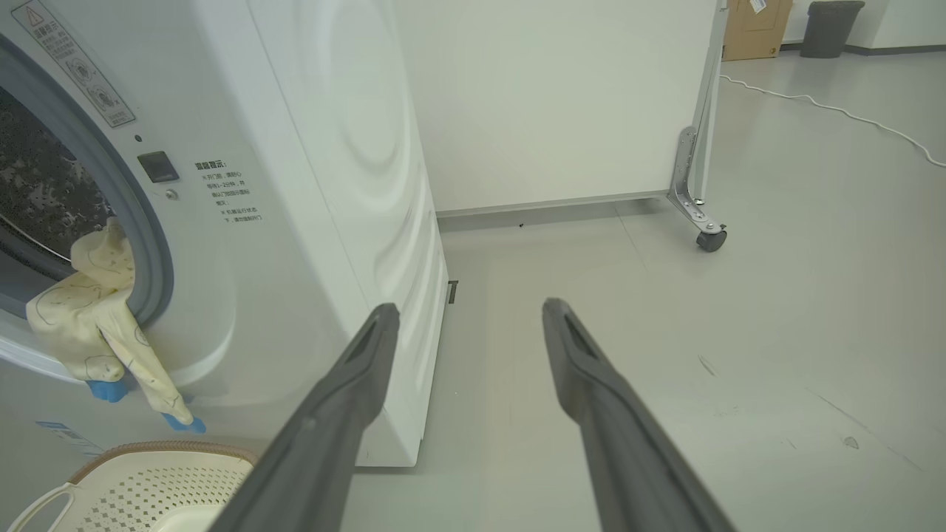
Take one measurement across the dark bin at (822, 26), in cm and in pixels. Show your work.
Actual size ≈ 23.1 cm
Opposite edges: (807, 24), (850, 32)
Size in pixels = √((850 - 807)² + (32 - 24)²) = 44 px
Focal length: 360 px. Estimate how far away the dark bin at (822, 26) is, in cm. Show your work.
Distance from the camera = focal length × actual size / size in pixels = 360 × 23.1 / 44 = 189.0 cm
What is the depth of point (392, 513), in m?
0.483
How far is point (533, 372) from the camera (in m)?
0.639
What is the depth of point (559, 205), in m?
0.960
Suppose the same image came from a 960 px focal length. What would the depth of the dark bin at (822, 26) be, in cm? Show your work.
Distance from the camera = focal length × actual size / size in pixels = 960 × 23.1 / 44 = 504.0 cm
